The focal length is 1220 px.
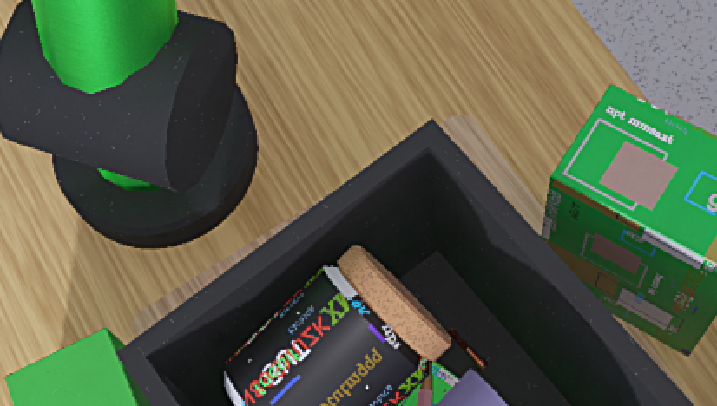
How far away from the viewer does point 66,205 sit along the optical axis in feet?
2.684

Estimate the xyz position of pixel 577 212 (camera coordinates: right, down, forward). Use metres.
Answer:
(0.112, 0.005, 0.649)

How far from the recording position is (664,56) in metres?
1.836

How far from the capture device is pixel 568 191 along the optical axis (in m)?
0.632

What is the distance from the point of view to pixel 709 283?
63.0 cm

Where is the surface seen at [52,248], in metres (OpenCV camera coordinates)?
(-0.206, 0.031, 0.808)

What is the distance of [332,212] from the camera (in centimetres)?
61.8

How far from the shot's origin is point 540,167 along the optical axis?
2.622 feet

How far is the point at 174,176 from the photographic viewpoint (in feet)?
2.281

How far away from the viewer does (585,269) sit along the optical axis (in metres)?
0.719

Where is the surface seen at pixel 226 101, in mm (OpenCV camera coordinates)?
(-81, -63, 749)

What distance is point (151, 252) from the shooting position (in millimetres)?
801
